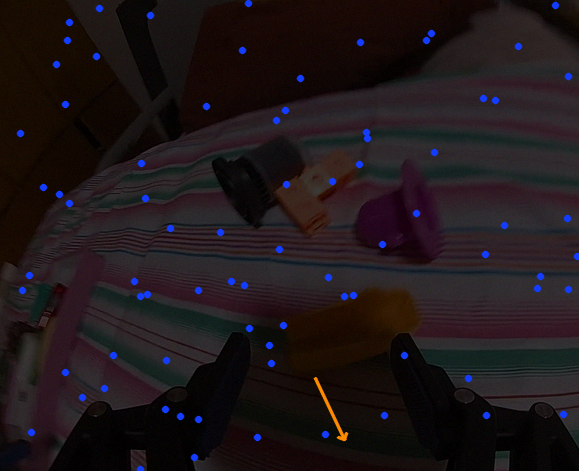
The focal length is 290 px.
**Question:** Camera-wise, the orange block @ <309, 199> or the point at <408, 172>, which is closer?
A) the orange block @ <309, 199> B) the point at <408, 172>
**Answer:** B

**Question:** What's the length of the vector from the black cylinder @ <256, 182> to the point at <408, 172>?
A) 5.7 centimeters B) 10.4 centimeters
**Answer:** B

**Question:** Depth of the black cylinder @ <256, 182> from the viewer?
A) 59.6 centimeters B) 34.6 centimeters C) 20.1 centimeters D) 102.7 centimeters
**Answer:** C

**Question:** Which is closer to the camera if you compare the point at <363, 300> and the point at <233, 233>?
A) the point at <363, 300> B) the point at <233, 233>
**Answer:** A

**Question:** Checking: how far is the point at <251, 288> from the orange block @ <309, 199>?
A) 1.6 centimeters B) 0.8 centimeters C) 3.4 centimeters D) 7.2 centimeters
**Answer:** D

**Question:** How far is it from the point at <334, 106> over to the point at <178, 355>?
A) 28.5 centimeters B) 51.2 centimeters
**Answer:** A

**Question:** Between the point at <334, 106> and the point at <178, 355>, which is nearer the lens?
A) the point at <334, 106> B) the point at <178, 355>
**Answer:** B

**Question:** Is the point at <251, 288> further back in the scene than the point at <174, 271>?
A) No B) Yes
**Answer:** A

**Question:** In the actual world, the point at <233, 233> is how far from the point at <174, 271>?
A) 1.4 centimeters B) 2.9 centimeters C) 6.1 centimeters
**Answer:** C

